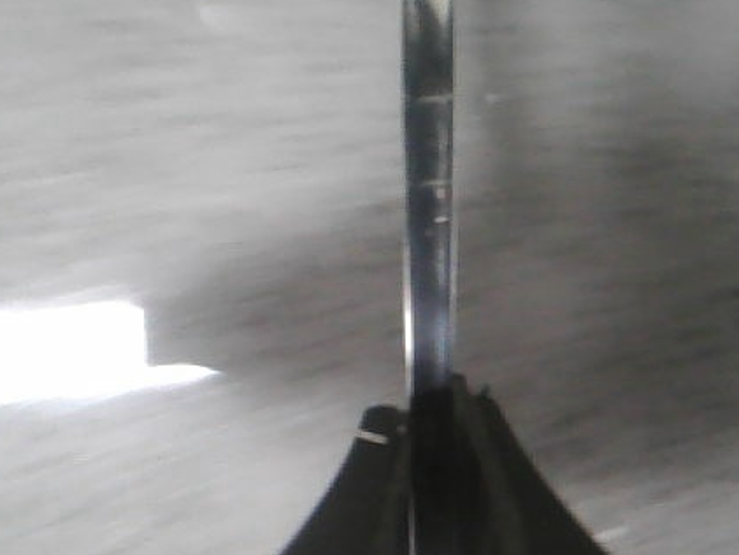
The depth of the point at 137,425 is 163 millimetres.
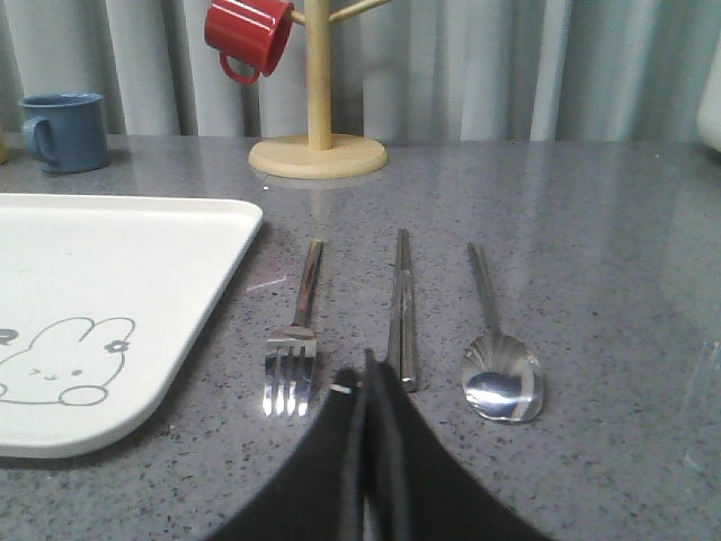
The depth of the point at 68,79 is 679 millimetres.
